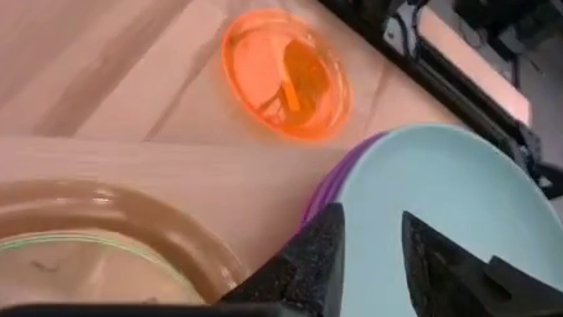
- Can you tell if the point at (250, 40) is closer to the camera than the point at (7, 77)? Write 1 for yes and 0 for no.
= 0
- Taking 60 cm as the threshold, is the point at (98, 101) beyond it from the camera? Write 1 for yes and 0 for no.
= 0
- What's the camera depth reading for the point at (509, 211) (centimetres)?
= 24.4
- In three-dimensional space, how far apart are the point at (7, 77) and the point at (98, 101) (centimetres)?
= 6.0
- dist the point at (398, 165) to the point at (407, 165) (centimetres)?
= 0.7
